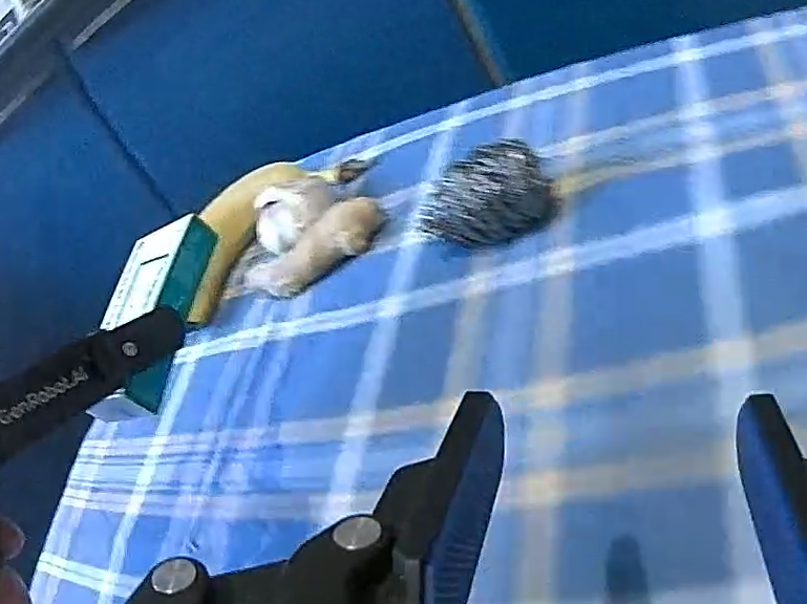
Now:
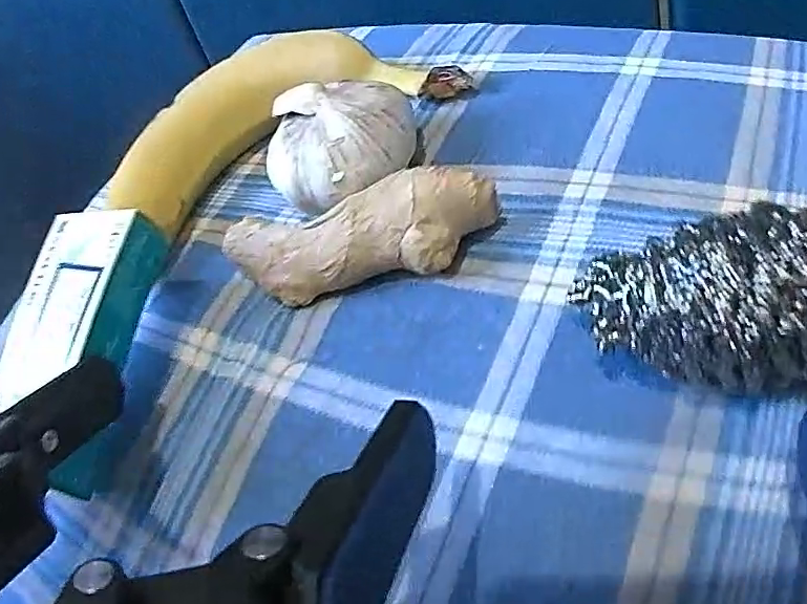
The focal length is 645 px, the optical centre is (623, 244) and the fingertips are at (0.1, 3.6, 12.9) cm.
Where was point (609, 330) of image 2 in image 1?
[433, 232]
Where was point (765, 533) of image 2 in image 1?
[521, 292]
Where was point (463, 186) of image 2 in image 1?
[362, 205]
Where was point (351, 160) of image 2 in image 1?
[304, 215]
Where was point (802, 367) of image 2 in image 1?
[522, 218]
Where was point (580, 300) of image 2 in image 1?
[424, 233]
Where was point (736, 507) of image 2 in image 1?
[507, 286]
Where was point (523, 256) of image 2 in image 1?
[401, 229]
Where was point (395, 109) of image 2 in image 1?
[323, 186]
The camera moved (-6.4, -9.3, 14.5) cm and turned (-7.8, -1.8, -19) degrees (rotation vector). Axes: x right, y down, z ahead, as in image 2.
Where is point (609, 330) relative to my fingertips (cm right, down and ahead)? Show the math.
In image 1: (433, 232)
Lens distortion: small
Corrected for the turn = (433, 232) rotated by (7.8, 1.8, 19) degrees = (480, 87)
Shift in y = 87 - 330 = -243 px
Pixels from centre = 87 - 244 = -157 px
Depth = (focal length * move down - pixels from centre * move ahead) / shift = (645 * (-9.3) - (-157) * 14.5) / (-243) = (-5998.5 - (-2276.5)) / (-243) = -3722 / (-243) = 15.3 cm
Right of the camera = (x - centre x) * depth / focal length = (609 - 623) * 15.3 / 645 = -0.3 cm
Down from the camera = (y - centre y) * depth / focal length = (330 - 244) * 15.3 / 645 = 2.0 cm
From the fingertips = (right, down, depth) - fingertips = (-0.3, 2.0, 15.3) - (0.1, 3.6, 12.9) = (-0.4, -1.6, 2.4) cm
Between the fingers? no
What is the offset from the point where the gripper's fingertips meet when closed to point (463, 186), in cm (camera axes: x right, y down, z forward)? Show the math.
In image 1: (362, 205)
Lens distortion: too large to triangulate
Depth by eye ~ 17.9 cm
Right of the camera ~ -4.6 cm
Down from the camera ~ -1.7 cm
From the fingertips = (right, down, depth) - fingertips = (-4.6, -1.7, 17.9) - (0.1, 3.6, 12.9) = (-4.7, -5.3, 5.0) cm
Between the fingers? no
